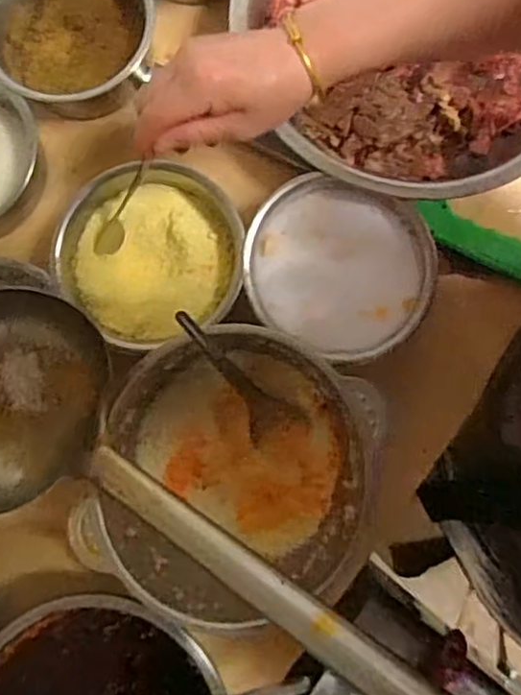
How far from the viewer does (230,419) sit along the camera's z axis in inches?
21.25

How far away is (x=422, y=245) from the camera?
19.85 inches

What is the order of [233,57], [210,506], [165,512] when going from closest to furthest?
[233,57]
[165,512]
[210,506]

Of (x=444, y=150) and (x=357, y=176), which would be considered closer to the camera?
(x=357, y=176)

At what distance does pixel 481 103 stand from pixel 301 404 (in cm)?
28.3

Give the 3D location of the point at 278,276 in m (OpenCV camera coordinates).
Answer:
(0.013, -0.056, 0.507)

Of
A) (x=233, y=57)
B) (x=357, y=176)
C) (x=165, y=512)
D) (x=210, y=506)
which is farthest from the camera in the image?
(x=210, y=506)

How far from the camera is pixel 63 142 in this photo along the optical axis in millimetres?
562

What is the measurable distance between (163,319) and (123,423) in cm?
7.6

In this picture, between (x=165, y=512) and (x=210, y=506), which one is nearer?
(x=165, y=512)

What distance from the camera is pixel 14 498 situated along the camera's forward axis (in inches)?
16.87

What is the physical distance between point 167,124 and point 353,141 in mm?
208

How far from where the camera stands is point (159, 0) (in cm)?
55.7

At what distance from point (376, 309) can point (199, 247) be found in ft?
0.457

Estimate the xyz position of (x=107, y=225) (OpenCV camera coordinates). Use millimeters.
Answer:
(-115, -95, 510)

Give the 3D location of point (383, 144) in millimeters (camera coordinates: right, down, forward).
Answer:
(99, -165, 530)

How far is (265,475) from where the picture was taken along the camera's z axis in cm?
54.1

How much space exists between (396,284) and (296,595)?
22.0cm

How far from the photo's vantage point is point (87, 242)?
0.520m

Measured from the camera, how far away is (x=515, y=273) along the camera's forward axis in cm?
55.4

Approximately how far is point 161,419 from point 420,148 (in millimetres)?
288

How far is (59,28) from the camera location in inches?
21.29

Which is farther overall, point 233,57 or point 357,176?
point 357,176
